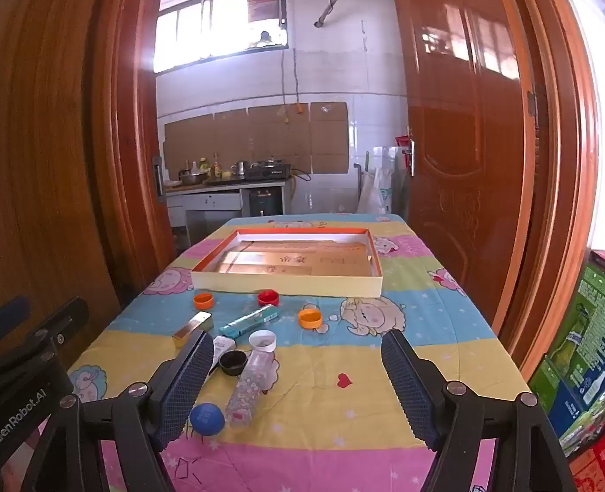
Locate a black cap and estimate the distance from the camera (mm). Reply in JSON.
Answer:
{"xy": [233, 363], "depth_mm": 258}

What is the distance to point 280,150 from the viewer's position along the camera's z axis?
2326mm

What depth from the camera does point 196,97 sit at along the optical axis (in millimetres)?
2187

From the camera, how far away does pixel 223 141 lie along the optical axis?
7.616 feet

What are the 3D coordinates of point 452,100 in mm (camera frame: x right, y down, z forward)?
(507, -503, 720)

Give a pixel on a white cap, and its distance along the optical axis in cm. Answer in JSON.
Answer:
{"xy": [262, 341], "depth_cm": 29.5}

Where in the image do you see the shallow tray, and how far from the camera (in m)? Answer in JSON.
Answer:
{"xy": [286, 288], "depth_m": 0.390}

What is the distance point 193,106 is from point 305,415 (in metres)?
2.730

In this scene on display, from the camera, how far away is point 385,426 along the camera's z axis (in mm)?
180

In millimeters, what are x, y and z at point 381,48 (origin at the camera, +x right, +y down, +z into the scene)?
(721, -1829, 1919)

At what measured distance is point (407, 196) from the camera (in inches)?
71.53

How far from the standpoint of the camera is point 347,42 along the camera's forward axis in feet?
6.336

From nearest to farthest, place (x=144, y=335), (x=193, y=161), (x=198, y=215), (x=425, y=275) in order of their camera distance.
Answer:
(x=144, y=335) → (x=425, y=275) → (x=198, y=215) → (x=193, y=161)

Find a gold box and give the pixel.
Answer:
(192, 326)

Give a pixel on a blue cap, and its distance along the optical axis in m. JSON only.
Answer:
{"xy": [205, 418], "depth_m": 0.179}

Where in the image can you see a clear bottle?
[251,389]

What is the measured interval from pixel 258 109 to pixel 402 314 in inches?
92.95

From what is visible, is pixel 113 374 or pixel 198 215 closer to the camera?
pixel 113 374

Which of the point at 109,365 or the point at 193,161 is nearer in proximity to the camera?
the point at 109,365

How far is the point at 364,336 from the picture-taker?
29.9 cm

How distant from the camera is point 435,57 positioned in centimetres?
74.3

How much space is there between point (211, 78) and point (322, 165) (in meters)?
1.393

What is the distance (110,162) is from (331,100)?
2196 millimetres
